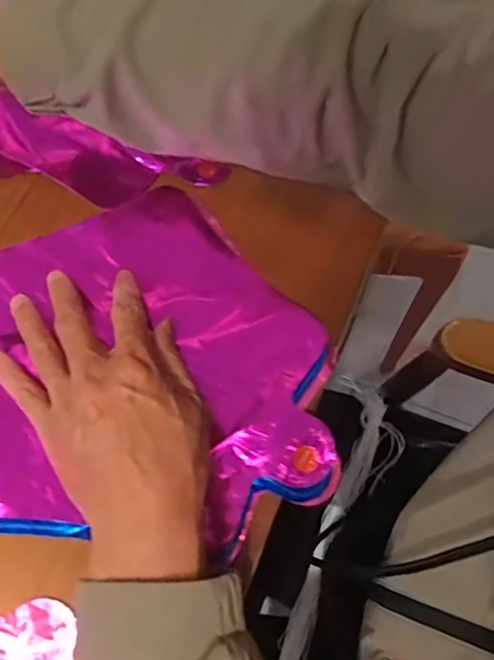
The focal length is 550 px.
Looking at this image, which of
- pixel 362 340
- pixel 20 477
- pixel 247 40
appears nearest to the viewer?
pixel 247 40

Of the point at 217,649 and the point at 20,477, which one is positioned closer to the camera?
the point at 217,649

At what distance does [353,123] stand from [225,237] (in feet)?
0.425

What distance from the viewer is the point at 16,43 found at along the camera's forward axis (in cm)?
30.2

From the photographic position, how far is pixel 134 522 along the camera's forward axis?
0.896ft

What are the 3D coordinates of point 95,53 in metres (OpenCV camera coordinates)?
(-0.080, -0.145, 0.286)

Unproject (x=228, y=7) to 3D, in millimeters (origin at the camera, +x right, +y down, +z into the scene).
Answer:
(-9, -155, 265)

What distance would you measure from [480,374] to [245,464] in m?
0.318

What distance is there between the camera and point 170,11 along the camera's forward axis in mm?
269

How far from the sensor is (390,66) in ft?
0.852

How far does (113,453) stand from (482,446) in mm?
194

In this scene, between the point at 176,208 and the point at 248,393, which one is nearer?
the point at 248,393

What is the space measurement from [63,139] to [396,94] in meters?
0.250

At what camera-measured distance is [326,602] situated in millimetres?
539

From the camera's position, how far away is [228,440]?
0.336 m

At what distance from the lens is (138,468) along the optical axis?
0.281 meters

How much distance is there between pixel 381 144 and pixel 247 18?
9.1cm

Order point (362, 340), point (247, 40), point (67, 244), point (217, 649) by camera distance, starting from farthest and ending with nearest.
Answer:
point (362, 340)
point (67, 244)
point (247, 40)
point (217, 649)

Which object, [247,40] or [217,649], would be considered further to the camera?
[247,40]

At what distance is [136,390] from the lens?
0.295 m

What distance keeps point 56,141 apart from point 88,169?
0.100 ft

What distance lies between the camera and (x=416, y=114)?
0.269 m

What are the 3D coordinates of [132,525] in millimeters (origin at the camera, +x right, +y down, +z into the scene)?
(-57, 97, 273)
